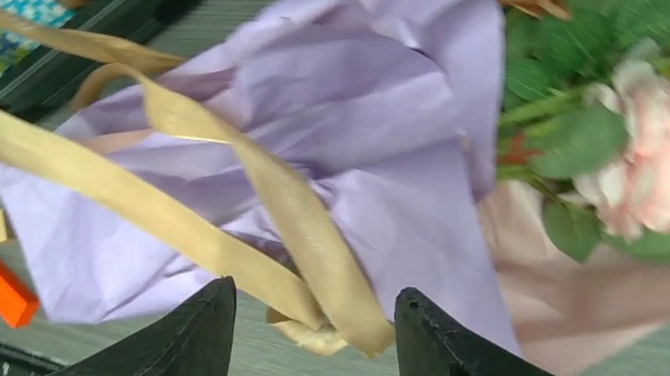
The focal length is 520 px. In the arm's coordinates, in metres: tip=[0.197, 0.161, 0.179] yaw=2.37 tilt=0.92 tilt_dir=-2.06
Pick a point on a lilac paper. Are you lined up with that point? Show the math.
Lilac paper: at (370, 109)
Spot straight below the gripper: (386, 268)
Offset right in the image ≈ -0.020 m
Offset up in the image ≈ 0.085 m
Image right, in the arm's axes = (cos(yaw), sin(yaw)) = (cos(2.37), sin(2.37)) = (-0.717, 0.697)
Image up, in the arm's axes = (-sin(yaw), cos(yaw)) = (-0.697, -0.717)
Move = offset right * image right + offset up * image up = -0.020 * (-0.717, 0.697) + 0.085 * (-0.697, -0.717) = (-0.045, -0.075) m
Goal = tip + move = (0.197, 0.161) + (-0.045, -0.075) = (0.152, 0.086) m
Length of the move = sqrt((-0.045)^2 + (-0.075)^2) = 0.087 m
Lined up (within 0.02 m)? 0.087 >= 0.02, so no
